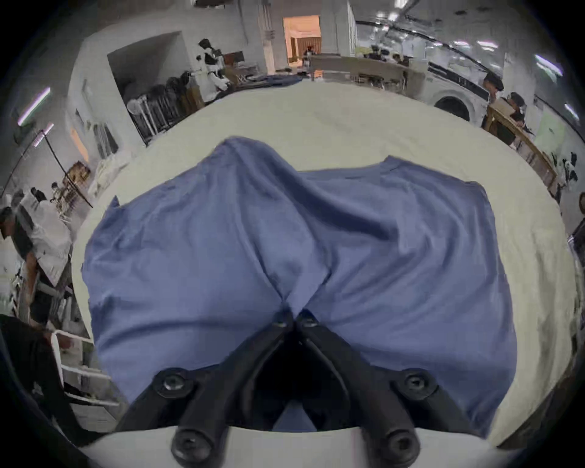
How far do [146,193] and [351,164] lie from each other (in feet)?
1.008

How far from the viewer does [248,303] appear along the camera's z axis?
0.143m

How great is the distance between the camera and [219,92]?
2.261 meters

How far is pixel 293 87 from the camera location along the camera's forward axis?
51.2 centimetres

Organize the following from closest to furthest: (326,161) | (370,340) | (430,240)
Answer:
(370,340), (430,240), (326,161)

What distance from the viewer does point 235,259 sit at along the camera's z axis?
6.41 inches

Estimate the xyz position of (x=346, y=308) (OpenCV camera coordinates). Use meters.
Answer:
(0.045, 0.062, 0.133)

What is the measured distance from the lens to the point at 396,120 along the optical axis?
280mm

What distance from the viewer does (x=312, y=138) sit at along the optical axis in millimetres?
228

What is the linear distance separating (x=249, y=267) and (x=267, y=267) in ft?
0.058

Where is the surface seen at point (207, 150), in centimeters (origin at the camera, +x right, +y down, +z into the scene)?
(-14.6, -14.4, 25.0)

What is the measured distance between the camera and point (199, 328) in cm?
13.1

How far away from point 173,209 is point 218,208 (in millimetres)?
76

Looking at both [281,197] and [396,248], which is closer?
[396,248]

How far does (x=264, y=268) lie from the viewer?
0.157 metres

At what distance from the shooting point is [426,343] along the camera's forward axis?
10.4cm

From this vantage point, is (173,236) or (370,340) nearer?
(370,340)

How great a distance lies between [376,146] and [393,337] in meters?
0.237

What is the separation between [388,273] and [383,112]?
389 millimetres

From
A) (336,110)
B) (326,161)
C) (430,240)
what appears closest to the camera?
(430,240)

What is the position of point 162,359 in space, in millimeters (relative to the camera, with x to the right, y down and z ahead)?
(-131, 126, 112)

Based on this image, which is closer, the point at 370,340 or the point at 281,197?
the point at 370,340

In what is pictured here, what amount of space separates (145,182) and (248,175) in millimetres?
216
